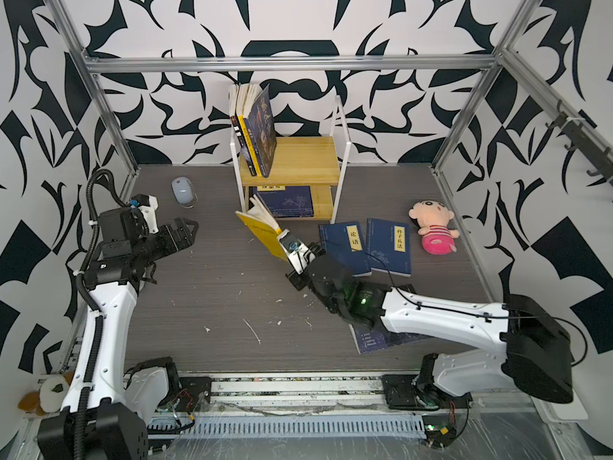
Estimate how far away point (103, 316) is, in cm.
47.2
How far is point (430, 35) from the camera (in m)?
0.91
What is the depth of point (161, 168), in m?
1.27
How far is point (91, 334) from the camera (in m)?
0.45
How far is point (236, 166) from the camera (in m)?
0.85
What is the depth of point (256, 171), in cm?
90.7
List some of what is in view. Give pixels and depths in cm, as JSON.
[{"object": "black barcode book on shelf", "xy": [233, 89], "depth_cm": 84.7}]
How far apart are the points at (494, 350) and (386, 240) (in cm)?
57.8
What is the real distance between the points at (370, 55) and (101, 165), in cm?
92.5
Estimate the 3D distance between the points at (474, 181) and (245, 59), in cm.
84.6
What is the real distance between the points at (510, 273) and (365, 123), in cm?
63.4
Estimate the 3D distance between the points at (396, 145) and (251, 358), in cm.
90.6
